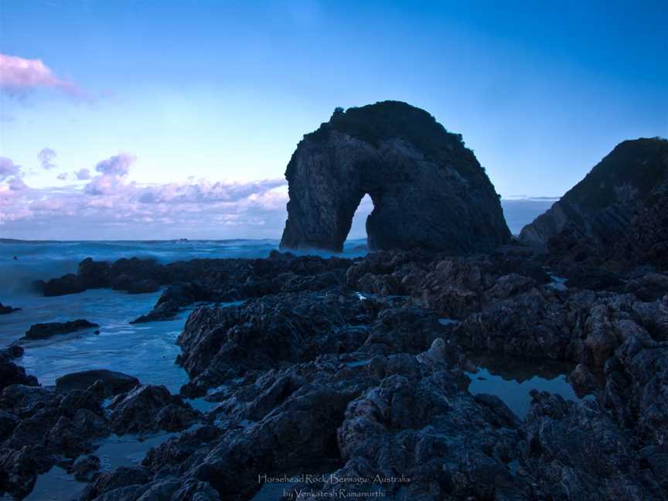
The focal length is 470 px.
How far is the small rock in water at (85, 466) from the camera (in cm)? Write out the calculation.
Endpoints: (70, 467), (100, 467)
Real size ≈ 30.0 cm
Size in pixels = 100 − 70 = 30 px
Depth = focal length × real size ÷ size in pixels = 470 × 30.0 ÷ 30 = 470.0 cm
